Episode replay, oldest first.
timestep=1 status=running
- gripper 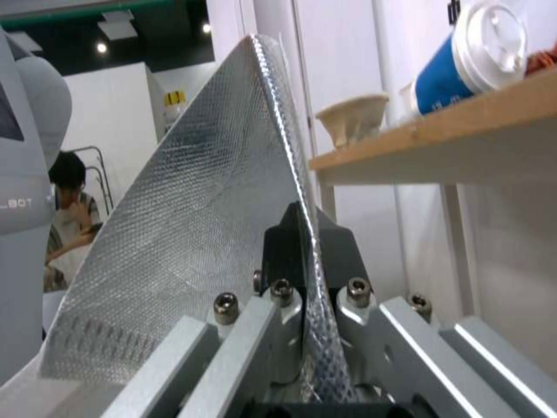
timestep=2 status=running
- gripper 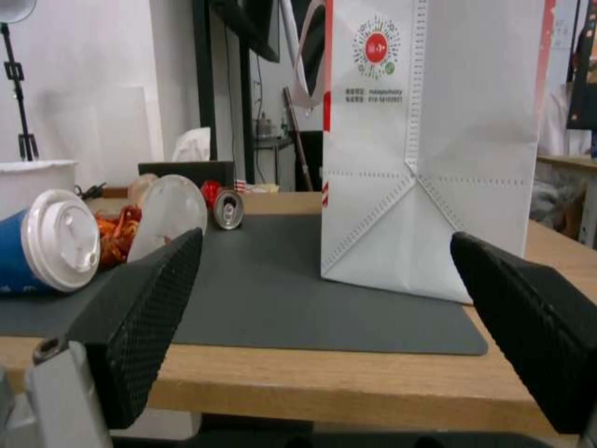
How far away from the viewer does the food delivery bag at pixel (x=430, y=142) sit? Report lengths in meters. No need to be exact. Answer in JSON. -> {"answer_m": 0.3}
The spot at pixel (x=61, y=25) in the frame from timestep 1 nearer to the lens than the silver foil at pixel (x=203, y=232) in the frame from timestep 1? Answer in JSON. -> {"answer": false}
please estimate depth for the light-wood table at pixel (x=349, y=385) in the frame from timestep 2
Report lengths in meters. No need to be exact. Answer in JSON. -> {"answer_m": 0.2}
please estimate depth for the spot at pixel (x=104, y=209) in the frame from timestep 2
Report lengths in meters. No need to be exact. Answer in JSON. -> {"answer_m": 0.7}
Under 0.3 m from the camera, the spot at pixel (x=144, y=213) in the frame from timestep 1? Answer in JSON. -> {"answer": true}
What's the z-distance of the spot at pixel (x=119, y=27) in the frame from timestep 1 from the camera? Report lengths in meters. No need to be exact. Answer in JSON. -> {"answer_m": 4.5}
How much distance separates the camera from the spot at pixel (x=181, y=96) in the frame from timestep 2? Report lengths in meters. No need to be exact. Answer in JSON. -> {"answer_m": 0.9}
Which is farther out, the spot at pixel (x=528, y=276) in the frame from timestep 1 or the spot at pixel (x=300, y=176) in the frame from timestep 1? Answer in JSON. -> {"answer": "spot at pixel (x=528, y=276) in the frame from timestep 1"}
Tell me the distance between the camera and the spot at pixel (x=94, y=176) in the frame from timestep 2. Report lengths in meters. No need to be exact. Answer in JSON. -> {"answer_m": 0.9}
